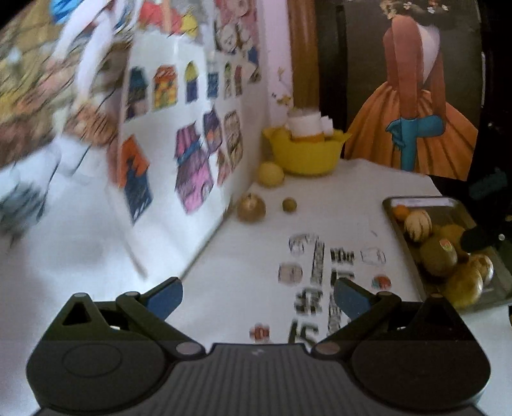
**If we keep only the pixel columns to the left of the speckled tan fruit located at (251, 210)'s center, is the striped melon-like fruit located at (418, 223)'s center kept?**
No.

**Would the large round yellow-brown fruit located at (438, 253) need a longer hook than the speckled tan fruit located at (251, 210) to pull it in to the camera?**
No.

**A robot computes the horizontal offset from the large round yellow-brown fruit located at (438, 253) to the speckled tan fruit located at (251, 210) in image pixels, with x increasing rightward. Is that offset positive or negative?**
Negative.

